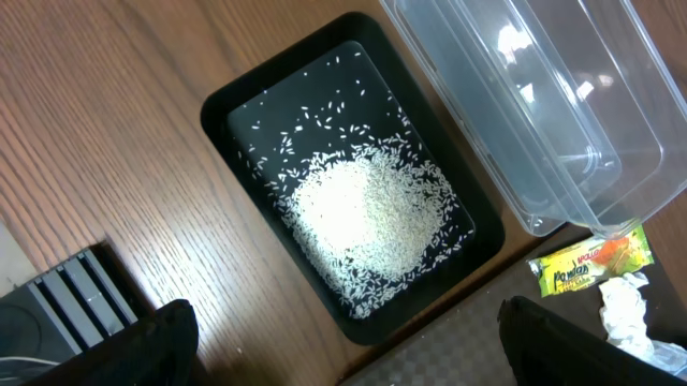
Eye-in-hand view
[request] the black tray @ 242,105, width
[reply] It measures about 8 inches.
